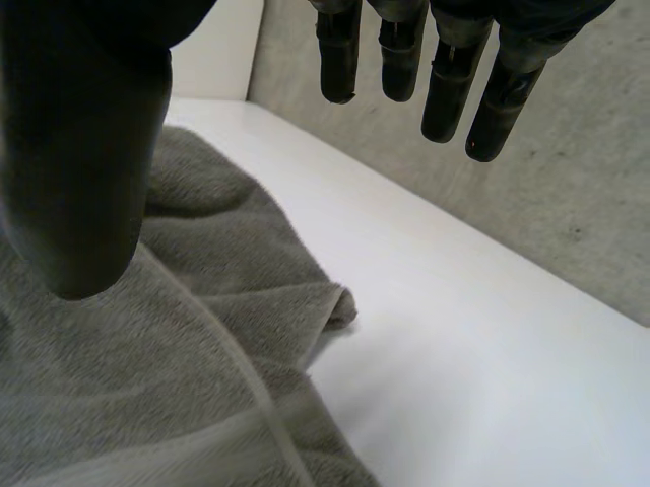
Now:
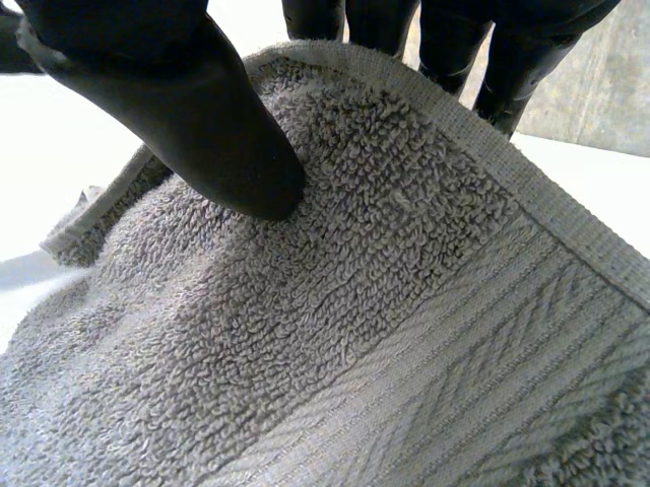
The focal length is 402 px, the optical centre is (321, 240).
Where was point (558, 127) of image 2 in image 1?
[432, 191]
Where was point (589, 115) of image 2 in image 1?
[455, 189]
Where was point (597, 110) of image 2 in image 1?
[460, 187]
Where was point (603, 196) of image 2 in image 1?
[439, 260]
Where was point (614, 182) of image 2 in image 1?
[453, 249]
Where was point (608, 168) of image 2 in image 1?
[454, 237]
